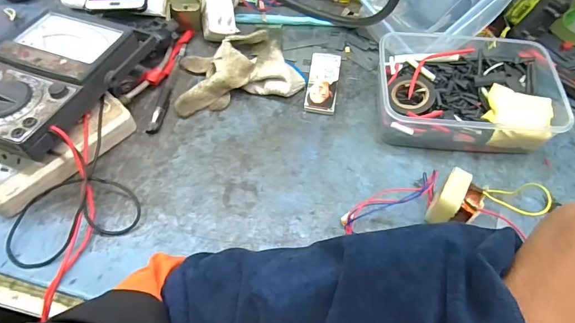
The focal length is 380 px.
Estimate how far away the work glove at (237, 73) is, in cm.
48.0
